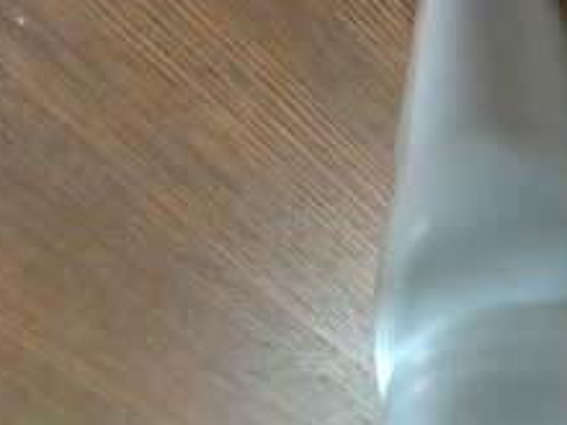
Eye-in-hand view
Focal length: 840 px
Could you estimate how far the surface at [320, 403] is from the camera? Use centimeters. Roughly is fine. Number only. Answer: 25
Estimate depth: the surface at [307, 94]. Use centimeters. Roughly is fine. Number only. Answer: 19
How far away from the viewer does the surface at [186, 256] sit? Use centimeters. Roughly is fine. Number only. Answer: 23
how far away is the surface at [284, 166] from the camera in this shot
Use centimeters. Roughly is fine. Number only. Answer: 20
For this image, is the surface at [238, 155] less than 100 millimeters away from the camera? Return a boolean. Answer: False
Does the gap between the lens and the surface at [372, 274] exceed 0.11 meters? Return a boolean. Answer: True
